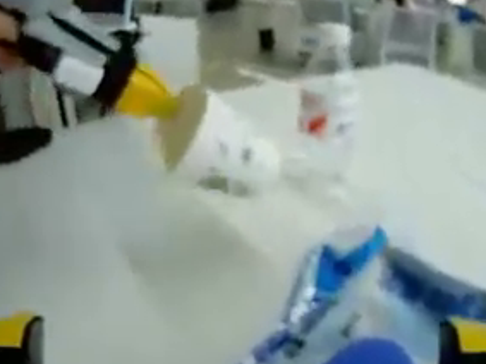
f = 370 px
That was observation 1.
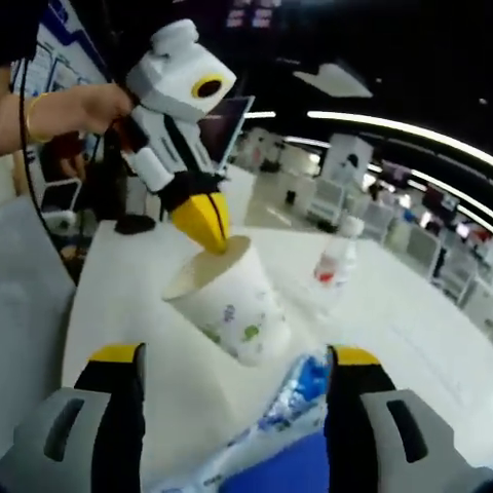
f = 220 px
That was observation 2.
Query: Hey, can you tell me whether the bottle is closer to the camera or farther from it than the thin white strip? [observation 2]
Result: closer
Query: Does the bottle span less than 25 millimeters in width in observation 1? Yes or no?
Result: no
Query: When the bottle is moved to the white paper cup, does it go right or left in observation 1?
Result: left
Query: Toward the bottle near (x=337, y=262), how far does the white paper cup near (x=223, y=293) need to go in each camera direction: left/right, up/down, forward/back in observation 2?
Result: right by 166 millimeters; up by 6 millimeters; forward by 186 millimeters
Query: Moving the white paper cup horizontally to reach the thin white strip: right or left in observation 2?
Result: right
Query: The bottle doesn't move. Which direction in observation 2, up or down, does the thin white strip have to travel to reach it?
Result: down
